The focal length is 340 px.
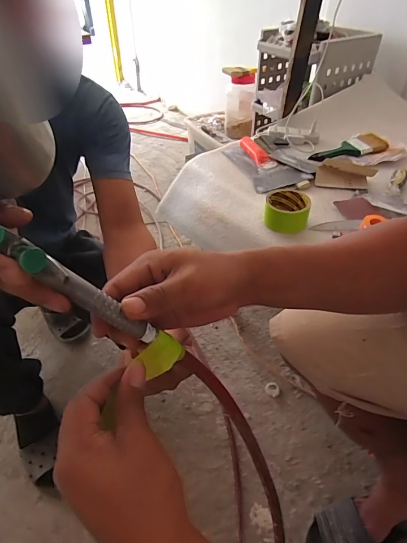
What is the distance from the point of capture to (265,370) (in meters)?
1.01

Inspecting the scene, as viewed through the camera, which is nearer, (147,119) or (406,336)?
(406,336)

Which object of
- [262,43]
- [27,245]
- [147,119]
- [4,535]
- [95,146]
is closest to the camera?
[27,245]

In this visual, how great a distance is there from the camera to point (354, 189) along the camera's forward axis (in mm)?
799

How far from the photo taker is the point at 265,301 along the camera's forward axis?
345 millimetres

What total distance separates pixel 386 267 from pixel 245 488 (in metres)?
0.67

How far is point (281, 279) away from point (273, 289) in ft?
0.04

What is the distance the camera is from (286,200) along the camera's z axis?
70.0cm

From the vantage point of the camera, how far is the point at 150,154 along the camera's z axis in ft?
7.13

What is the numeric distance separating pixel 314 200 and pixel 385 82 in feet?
2.72

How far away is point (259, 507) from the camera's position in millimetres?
756

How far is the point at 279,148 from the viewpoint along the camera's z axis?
0.96m

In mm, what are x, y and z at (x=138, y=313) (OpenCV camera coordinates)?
(-49, 32, 257)

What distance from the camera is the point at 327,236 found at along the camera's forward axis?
669mm

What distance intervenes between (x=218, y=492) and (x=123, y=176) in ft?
2.35

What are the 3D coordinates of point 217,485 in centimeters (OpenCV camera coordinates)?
(3.2, 49.1, 78.8)

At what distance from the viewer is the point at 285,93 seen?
3.252 feet

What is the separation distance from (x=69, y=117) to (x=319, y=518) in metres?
0.94

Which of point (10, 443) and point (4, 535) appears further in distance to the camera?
point (10, 443)

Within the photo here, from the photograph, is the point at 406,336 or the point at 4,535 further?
the point at 4,535

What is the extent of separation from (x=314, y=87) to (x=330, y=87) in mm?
189

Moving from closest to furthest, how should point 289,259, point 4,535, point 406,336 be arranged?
point 289,259 → point 406,336 → point 4,535

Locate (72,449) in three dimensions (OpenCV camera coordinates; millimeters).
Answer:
(-86, 116, 224)
